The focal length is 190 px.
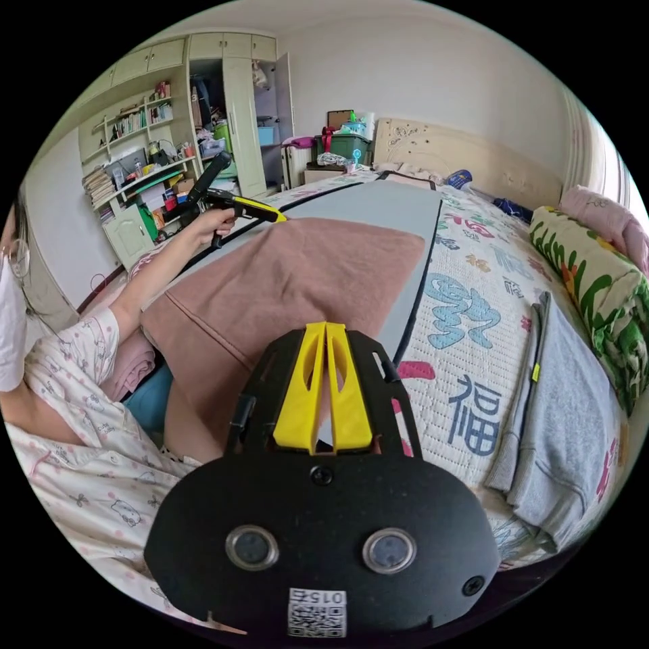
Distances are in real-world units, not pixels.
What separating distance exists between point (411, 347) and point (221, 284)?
1.208ft

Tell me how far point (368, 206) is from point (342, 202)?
12.6cm

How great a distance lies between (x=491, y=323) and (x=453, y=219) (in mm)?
700

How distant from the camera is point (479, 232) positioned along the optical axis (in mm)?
641

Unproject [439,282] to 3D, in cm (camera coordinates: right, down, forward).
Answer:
(27.4, -11.2, 40.0)

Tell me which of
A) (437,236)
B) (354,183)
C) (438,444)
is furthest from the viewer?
(354,183)

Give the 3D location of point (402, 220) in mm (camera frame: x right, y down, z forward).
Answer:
(300, -420, 626)

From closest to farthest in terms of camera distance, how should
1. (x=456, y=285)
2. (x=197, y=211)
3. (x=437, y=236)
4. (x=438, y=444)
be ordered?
(x=438, y=444), (x=456, y=285), (x=437, y=236), (x=197, y=211)

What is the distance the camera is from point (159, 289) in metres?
0.390

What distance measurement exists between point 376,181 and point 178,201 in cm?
280.7

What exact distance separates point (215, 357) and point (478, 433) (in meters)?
0.392

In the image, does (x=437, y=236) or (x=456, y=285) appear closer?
(x=456, y=285)

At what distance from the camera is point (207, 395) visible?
0.649 feet

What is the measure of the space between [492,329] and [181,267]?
0.780 metres

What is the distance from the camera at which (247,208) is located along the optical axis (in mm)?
454

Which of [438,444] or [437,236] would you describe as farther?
[437,236]

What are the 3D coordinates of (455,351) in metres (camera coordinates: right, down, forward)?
(0.233, 0.039, 0.289)

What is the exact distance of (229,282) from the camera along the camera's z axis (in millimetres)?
335

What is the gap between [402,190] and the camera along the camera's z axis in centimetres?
107.0

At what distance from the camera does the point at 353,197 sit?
2.804ft

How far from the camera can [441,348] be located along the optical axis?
0.296 metres

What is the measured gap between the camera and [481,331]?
31.1cm

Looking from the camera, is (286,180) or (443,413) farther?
(286,180)
